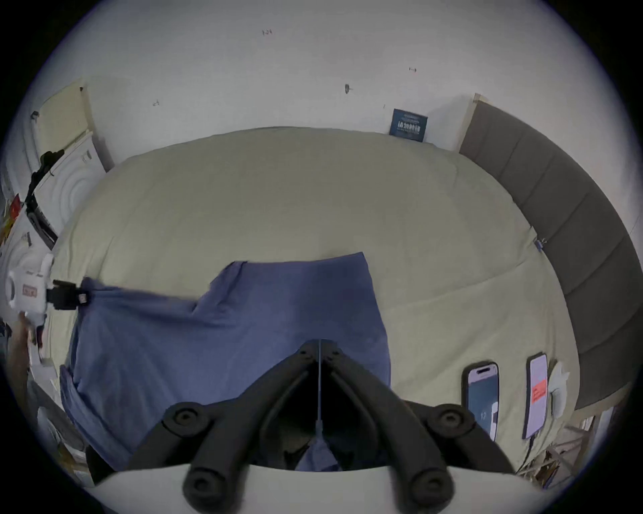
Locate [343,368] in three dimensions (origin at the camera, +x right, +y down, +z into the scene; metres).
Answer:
(0.009, 0.048, 0.072)

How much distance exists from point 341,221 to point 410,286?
0.501 feet

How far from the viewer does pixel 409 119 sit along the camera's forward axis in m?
0.665

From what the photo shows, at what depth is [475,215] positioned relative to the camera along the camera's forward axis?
1.137 feet

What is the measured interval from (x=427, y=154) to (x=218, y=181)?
0.685 meters

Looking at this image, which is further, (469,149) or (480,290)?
(469,149)

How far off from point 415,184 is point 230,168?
48.0cm

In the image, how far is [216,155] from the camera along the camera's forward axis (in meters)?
0.506

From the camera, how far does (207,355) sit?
17.0 cm

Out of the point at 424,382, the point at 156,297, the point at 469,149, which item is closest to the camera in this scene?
the point at 424,382

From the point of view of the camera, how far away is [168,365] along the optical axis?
0.154 metres

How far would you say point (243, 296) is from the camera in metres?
0.217

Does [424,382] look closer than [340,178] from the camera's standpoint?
Yes

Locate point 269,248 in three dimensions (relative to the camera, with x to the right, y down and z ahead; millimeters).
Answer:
(-78, -13, 279)

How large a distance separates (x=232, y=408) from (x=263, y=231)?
0.278m

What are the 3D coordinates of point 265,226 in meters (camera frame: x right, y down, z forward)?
(-0.094, -0.052, 0.305)

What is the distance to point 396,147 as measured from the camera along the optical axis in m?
0.576

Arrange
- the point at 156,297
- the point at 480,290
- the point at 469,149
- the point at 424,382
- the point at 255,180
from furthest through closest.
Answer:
1. the point at 469,149
2. the point at 255,180
3. the point at 480,290
4. the point at 156,297
5. the point at 424,382

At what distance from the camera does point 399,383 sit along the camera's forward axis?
178 millimetres

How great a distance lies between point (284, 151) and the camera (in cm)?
49.9

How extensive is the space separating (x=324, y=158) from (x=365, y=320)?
43.1cm

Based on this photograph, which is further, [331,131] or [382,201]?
[331,131]

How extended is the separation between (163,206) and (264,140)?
1.356 ft
